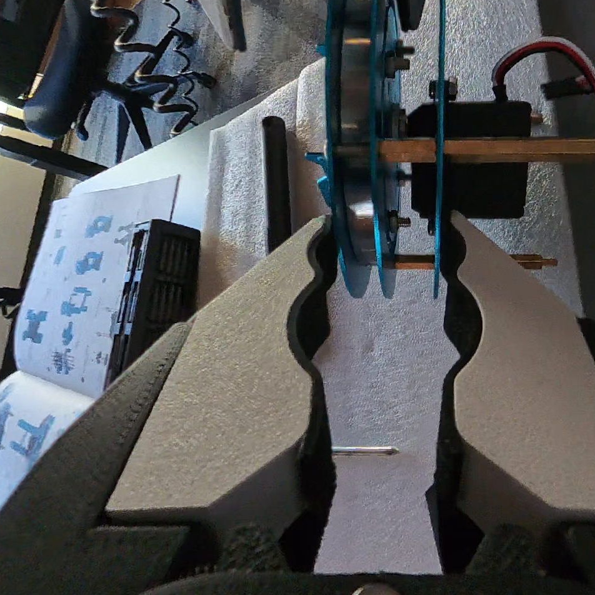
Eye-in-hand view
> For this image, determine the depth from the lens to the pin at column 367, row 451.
about 0.250 m
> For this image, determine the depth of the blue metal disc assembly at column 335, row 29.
about 0.115 m
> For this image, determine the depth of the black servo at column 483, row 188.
about 0.138 m
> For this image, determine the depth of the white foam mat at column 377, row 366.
about 0.254 m
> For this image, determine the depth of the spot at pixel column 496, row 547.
about 0.057 m
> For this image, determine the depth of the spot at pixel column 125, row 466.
about 0.076 m
